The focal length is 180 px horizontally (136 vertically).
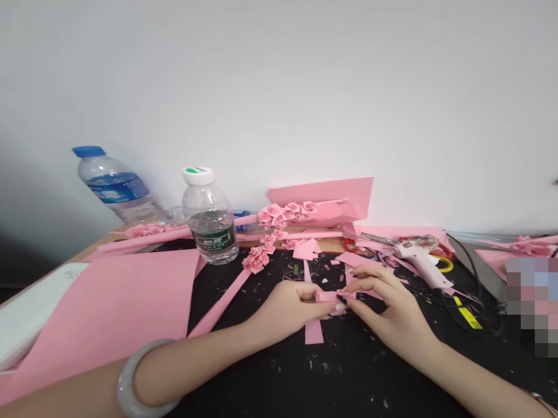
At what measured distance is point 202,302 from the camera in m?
0.280

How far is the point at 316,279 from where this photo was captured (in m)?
0.314

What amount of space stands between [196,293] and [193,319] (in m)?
0.049

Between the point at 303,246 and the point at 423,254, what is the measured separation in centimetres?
22.7

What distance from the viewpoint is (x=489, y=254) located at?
340mm

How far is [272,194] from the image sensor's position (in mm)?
378

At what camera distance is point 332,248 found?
1.256ft

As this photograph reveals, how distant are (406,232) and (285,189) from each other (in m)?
0.317

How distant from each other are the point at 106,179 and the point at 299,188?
1.020 feet

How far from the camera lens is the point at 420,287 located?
29.4 centimetres

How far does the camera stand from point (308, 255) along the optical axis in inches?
13.92

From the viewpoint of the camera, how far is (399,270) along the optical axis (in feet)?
1.073

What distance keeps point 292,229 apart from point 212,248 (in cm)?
20.6

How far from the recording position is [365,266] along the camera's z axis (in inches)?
9.20

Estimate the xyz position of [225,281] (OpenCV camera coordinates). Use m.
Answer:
(-0.086, 0.161, 0.316)

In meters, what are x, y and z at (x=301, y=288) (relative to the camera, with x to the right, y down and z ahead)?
(0.031, 0.140, 0.239)

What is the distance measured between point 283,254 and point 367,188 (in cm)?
24.6

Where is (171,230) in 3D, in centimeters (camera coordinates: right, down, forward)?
(-20.1, 5.4, 37.4)
